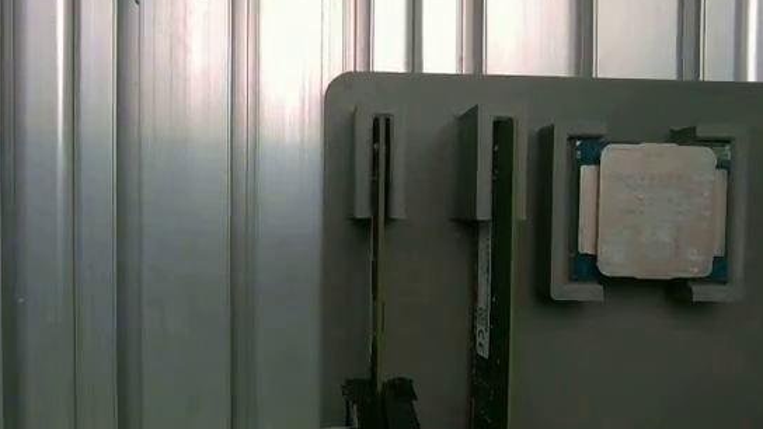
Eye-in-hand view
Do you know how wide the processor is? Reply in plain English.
49 millimetres, roughly.
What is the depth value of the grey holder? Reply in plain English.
186 millimetres, roughly.
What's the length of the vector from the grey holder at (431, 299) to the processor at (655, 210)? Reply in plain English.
About 76 millimetres.
